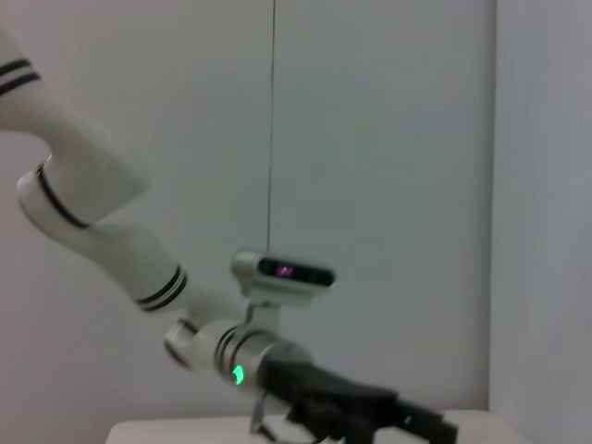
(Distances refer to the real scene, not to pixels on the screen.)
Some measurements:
Point (111, 267) and point (183, 141) are 34.9cm apart.
The image puts point (296, 195) at a depth of 82.5cm.
Point (183, 141) has a depth from the camera of 79.4cm.
